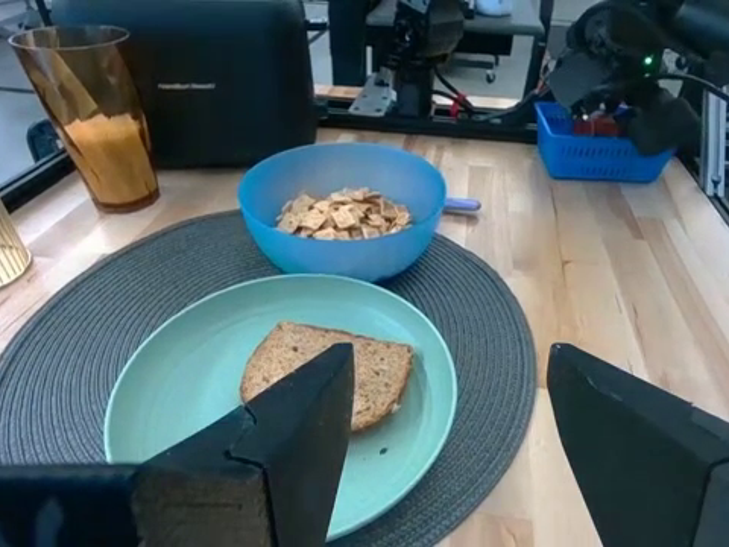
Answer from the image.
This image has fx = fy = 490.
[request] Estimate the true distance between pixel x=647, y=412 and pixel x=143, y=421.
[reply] About 28.7 cm
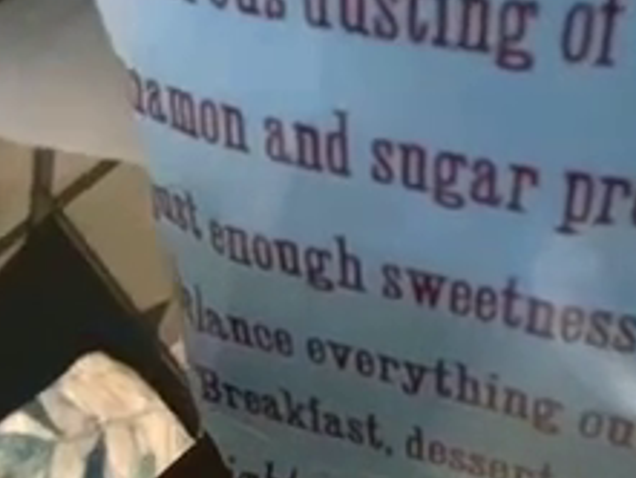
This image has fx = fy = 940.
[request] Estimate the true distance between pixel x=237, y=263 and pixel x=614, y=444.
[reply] About 3.1 cm
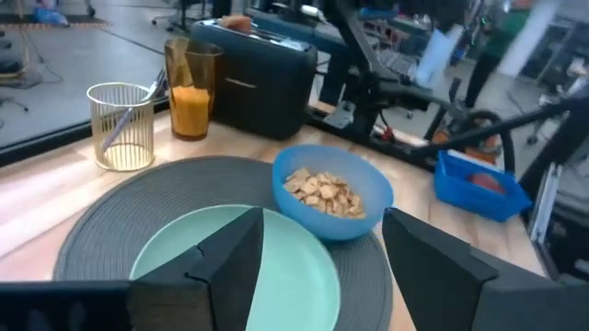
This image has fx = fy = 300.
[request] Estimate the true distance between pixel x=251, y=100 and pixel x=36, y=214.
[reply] About 36.4 cm
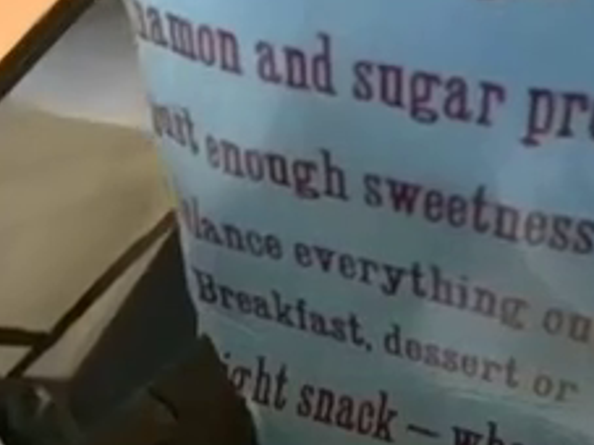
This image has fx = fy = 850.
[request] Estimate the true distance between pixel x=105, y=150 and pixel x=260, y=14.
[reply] About 194.3 cm
